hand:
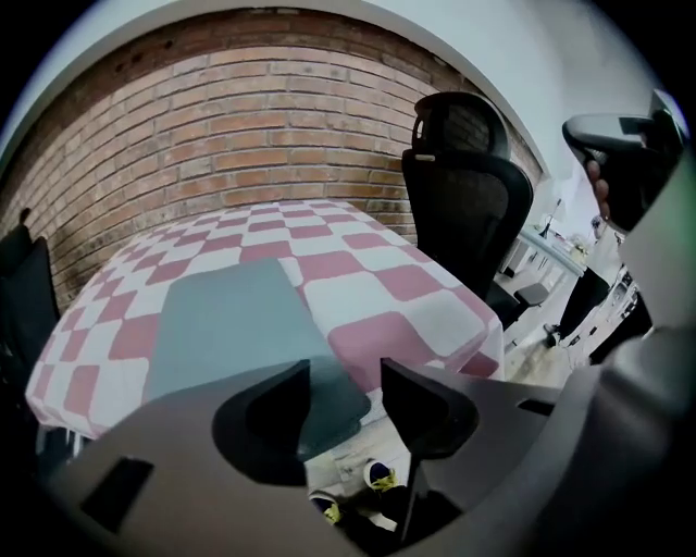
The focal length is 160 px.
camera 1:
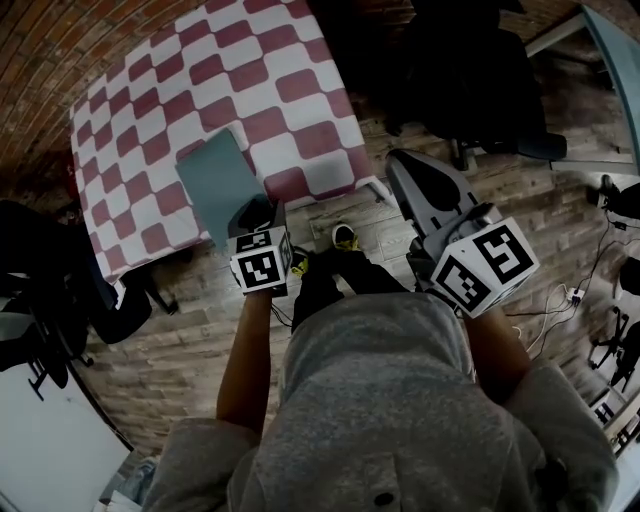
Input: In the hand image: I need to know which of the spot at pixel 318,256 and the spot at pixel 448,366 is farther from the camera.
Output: the spot at pixel 318,256
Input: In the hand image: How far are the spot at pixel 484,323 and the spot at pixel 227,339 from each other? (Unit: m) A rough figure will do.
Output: 0.27 m
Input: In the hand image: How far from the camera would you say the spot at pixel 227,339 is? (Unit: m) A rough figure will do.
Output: 0.11 m
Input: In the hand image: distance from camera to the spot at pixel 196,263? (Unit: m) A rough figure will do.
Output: 0.21 m
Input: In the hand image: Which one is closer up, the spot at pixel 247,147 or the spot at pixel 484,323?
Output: the spot at pixel 484,323
